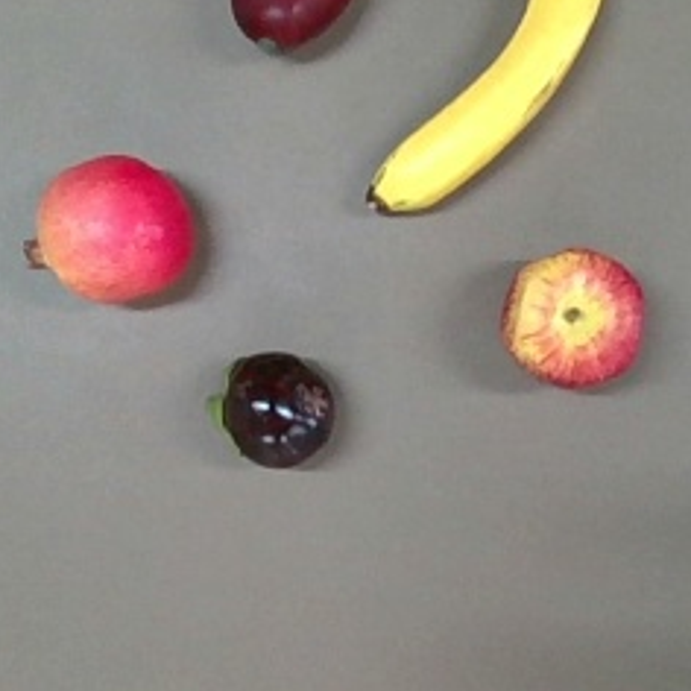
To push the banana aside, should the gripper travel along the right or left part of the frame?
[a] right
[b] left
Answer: a
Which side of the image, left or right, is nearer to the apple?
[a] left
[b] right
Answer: b
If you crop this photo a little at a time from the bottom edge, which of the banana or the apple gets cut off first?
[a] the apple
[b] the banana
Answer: a
